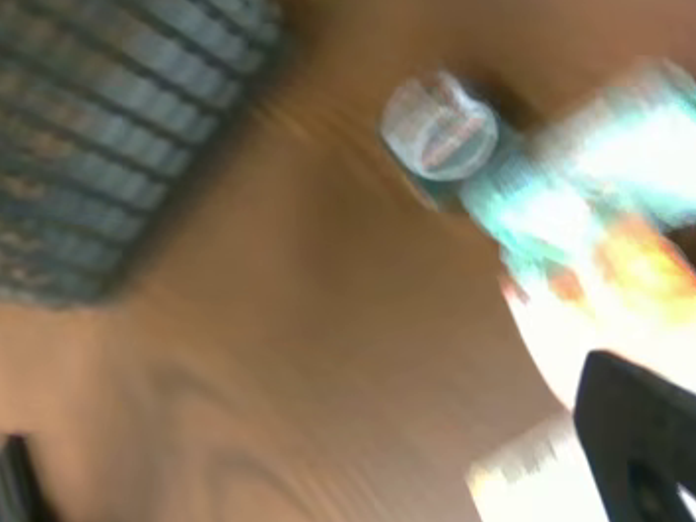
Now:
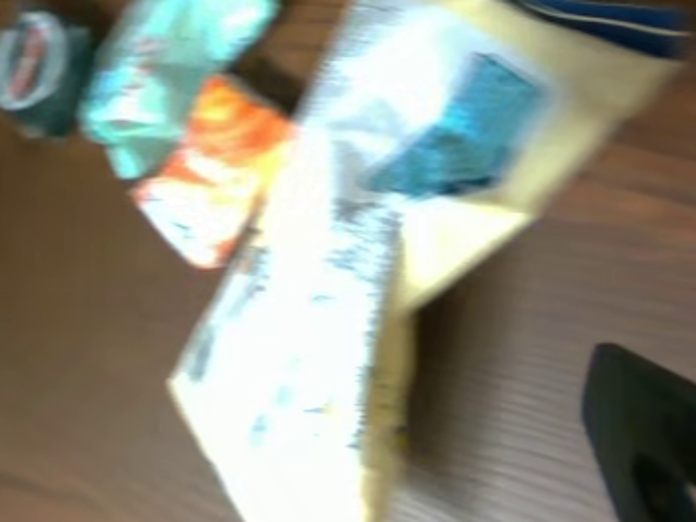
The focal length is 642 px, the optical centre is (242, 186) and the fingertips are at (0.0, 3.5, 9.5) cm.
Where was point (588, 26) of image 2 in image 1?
out of view
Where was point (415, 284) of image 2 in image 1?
out of view
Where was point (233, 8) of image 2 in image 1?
out of view
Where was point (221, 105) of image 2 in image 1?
[641, 259]
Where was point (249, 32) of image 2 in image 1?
out of view
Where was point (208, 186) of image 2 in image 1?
[589, 313]
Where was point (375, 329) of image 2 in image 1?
out of view
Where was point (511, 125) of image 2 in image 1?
out of view
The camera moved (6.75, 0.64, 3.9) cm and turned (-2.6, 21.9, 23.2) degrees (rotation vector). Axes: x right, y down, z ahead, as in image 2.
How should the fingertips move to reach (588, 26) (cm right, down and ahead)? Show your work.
In image 1: out of view, so can't triangulate
Depth by eye: about 16.8 cm
Right of the camera = (x - centre x) * depth / focal length = (588 - 242) * 16.8 / 642 = 9.1 cm
Down from the camera = (y - centre y) * depth / focal length = (26 - 186) * 16.8 / 642 = -4.2 cm
Offset = (right, down, depth) - fingertips = (9.1, -4.2, 16.8) - (0.0, 3.5, 9.5) = (9.1, -7.7, 7.3) cm
Between the fingers? no
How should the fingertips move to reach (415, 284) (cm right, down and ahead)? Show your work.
In image 1: out of view, so can't triangulate
Depth by eye: about 17.7 cm
Right of the camera = (x - centre x) * depth / focal length = (415 - 242) * 17.7 / 642 = 4.8 cm
Down from the camera = (y - centre y) * depth / focal length = (284 - 186) * 17.7 / 642 = 2.7 cm
Offset = (right, down, depth) - fingertips = (4.8, 2.7, 17.7) - (0.0, 3.5, 9.5) = (4.8, -0.8, 8.2) cm
Between the fingers? no
